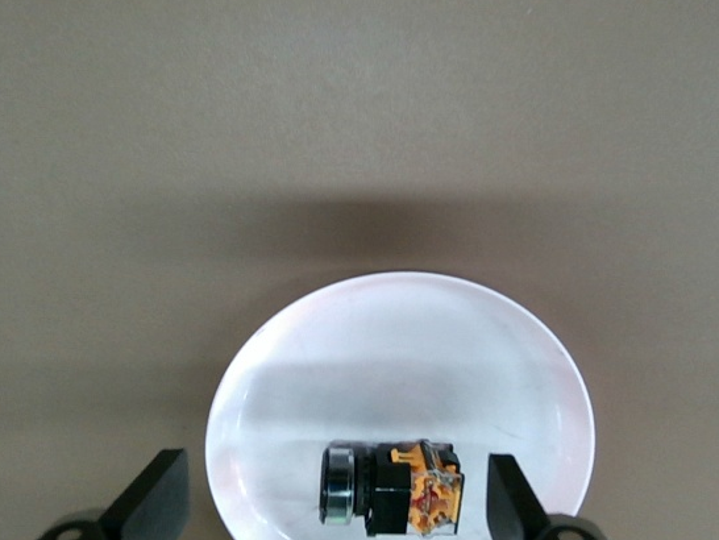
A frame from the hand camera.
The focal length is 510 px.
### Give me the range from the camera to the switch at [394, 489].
approximately 23.2 cm

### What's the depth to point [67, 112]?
approximately 22.6 cm

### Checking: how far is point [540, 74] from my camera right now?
approximately 22.2 cm

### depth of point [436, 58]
approximately 22.1 cm

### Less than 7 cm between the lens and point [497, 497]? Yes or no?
no

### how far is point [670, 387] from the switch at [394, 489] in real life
approximately 15.1 cm

